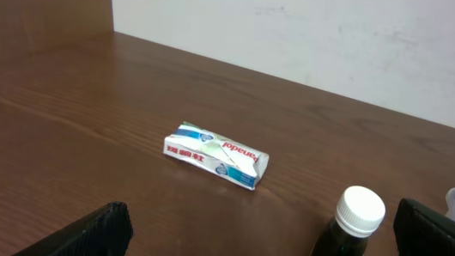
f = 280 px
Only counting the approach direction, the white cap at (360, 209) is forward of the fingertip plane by 6.6 cm.
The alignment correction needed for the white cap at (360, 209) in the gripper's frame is 6.9 cm right and 6.3 cm down.
